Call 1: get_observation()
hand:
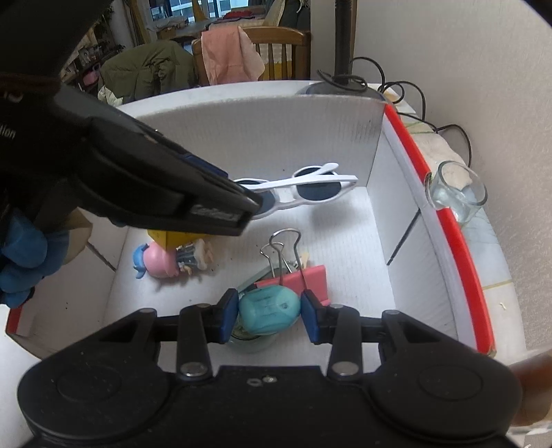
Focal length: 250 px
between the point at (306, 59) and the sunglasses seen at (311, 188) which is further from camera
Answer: the point at (306, 59)
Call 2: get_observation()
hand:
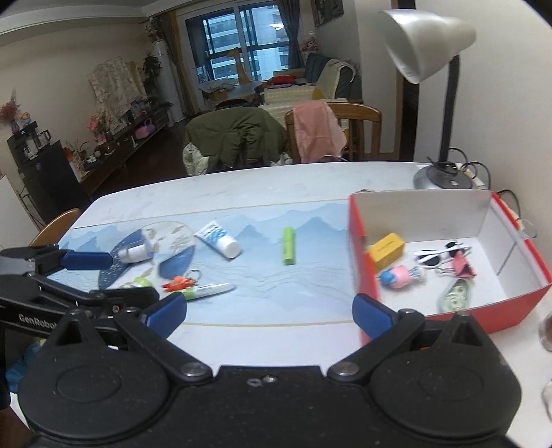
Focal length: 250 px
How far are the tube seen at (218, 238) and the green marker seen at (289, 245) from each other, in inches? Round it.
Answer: 5 in
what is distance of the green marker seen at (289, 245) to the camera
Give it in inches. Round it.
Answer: 18 in
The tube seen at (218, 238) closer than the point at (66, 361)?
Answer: no
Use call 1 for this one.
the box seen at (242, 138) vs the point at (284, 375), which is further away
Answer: the box seen at (242, 138)
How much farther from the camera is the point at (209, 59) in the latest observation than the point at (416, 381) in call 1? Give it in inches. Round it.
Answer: 160 in
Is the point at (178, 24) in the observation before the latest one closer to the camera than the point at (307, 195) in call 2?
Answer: no
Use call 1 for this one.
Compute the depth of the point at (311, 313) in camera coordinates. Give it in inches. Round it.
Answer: 4 in
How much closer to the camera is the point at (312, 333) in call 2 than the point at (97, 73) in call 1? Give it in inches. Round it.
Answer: 91 in
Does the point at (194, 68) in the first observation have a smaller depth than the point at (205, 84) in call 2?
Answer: yes
